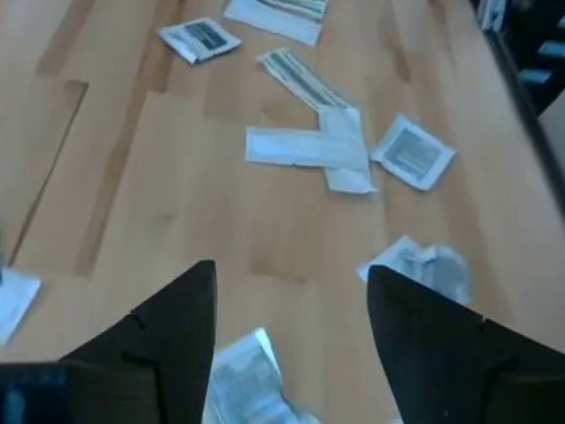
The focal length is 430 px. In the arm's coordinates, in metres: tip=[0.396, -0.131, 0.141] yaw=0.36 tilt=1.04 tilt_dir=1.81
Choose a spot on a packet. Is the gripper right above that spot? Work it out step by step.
Packet: at (254, 386)
Going straight down, the gripper lands at: (230, 406)
Gap right in the image ≈ 0.011 m
Gap up in the image ≈ 0.010 m
Image right, in the arm's axes = (cos(yaw), sin(yaw)) = (cos(0.36), sin(0.36)) = (0.936, 0.352)
Image up, in the arm's axes = (-sin(yaw), cos(yaw)) = (-0.352, 0.936)
Move = gap right * image right + gap up * image up = 0.011 * (0.936, 0.352) + 0.010 * (-0.352, 0.936) = (0.007, 0.013) m
Target = tip + move = (0.396, -0.131) + (0.007, 0.013) = (0.403, -0.118) m
Length of the move = sqrt(0.007^2 + 0.013^2) = 0.015 m
Lined up (within 0.02 m)? 0.015 < 0.02, so yes
